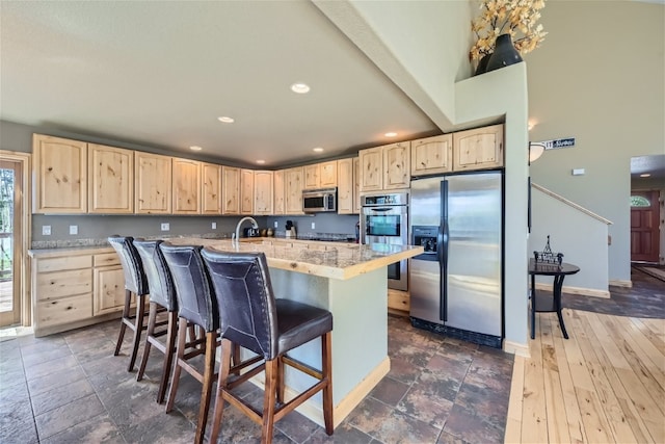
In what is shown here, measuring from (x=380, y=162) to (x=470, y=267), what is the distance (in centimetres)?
163

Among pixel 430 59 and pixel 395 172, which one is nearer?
pixel 430 59

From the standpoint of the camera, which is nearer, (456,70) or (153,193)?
(456,70)

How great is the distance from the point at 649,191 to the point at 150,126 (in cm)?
1050

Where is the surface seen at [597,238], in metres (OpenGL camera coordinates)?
(4.29, -0.27, -4.47)

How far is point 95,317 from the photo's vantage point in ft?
10.6

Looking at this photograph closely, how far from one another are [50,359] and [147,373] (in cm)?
102

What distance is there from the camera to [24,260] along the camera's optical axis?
124 inches

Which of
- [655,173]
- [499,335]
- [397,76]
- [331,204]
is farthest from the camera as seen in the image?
[655,173]

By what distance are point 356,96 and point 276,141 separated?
1716 millimetres

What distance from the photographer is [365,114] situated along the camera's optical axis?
9.28ft

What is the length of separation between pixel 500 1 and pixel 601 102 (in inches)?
152

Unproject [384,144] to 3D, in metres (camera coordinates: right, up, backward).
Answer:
(0.75, 1.11, -3.94)

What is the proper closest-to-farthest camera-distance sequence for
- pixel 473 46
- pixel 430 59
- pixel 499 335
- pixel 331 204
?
pixel 430 59 → pixel 499 335 → pixel 473 46 → pixel 331 204

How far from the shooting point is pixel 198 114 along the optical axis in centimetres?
282

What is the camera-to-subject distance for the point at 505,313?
2.61 metres

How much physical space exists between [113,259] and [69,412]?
6.49 feet

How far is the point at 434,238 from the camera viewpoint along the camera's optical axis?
2.99 m

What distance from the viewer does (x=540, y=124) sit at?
219 inches

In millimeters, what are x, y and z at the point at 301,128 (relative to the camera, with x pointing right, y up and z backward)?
(-361, 1100, -3256)

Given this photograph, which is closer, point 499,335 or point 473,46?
point 499,335

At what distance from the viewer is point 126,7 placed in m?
1.39

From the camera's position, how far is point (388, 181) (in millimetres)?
3465
